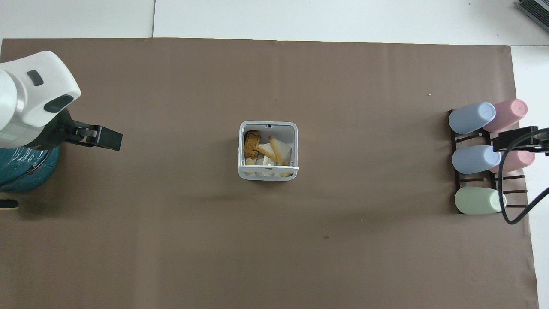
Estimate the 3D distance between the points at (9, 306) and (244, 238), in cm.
66.3
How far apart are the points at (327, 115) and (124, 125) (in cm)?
61.8
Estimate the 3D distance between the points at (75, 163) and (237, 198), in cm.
48.9
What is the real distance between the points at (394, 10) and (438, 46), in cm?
18.2
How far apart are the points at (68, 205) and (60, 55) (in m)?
0.47
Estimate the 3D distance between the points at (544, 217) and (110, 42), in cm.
141.3
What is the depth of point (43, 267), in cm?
82.2
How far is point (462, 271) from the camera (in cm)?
84.3
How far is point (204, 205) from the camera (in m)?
0.86
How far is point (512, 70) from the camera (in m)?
0.92
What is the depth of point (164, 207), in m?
0.85
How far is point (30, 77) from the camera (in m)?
0.35
